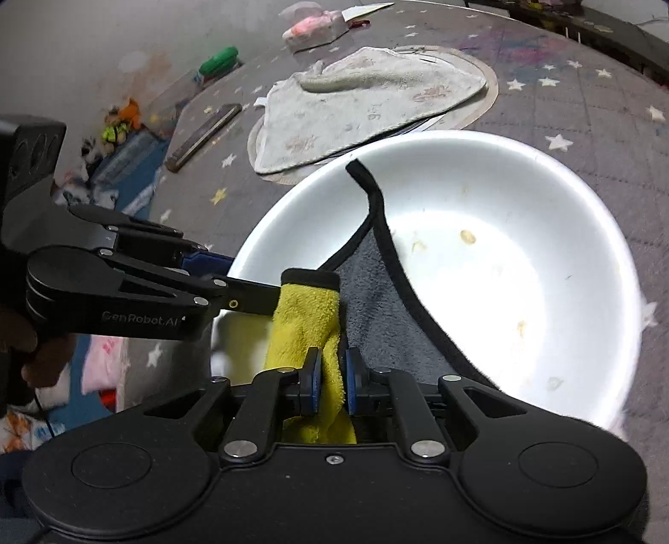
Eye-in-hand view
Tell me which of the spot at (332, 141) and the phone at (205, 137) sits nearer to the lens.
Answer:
It's the spot at (332, 141).
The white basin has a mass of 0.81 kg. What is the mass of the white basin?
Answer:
0.81 kg
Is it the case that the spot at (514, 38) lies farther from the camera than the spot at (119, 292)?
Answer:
yes
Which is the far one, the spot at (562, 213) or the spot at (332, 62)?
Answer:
The spot at (332, 62) is deeper.
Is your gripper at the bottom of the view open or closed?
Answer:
It is closed on the cloth.
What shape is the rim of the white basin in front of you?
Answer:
The basin's rim is round.
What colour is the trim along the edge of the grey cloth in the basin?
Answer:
The trim is black.
